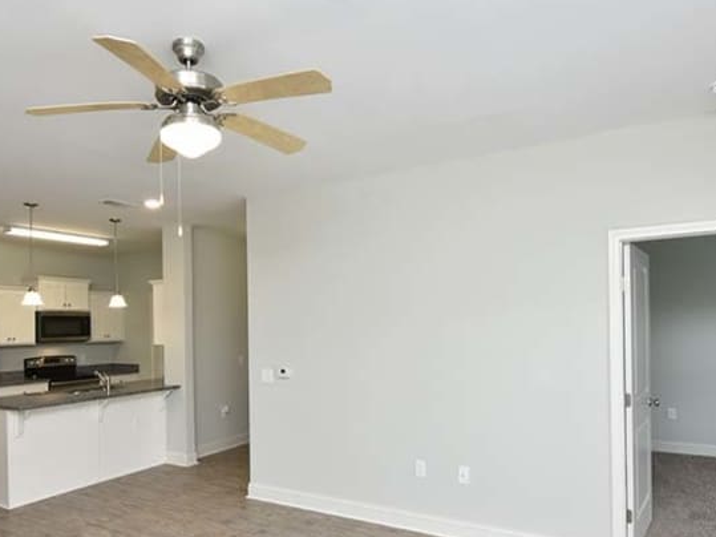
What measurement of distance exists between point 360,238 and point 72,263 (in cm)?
527

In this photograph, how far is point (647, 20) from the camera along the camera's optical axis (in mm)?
2338

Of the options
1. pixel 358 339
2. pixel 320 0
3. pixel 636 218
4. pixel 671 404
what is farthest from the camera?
pixel 671 404

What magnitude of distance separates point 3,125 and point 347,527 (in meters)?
3.47

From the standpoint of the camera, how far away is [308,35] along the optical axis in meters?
2.27

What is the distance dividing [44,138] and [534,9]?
2.71m

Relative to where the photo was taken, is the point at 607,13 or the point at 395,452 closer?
the point at 607,13

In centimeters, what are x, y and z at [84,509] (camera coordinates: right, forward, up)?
(-227, 431, -199)

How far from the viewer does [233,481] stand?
515cm

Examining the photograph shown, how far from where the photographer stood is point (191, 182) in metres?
4.41

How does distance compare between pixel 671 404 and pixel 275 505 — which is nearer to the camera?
pixel 275 505

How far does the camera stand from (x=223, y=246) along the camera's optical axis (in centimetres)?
670

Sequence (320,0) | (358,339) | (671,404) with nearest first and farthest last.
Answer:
(320,0) → (358,339) → (671,404)

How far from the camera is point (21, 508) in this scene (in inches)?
170

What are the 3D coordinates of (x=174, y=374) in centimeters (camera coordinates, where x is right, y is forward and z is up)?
(-202, 595, -117)

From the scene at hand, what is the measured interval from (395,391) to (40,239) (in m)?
4.50

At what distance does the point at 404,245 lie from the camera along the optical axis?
13.9ft

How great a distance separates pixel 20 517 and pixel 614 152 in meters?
4.99

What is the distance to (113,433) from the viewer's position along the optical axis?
5317 mm

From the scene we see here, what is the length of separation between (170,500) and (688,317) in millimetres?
5821

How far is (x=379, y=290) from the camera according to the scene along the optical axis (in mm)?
4315

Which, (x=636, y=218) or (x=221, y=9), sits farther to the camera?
(x=636, y=218)

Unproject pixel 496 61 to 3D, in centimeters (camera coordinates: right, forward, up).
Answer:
(58, 261, 88)
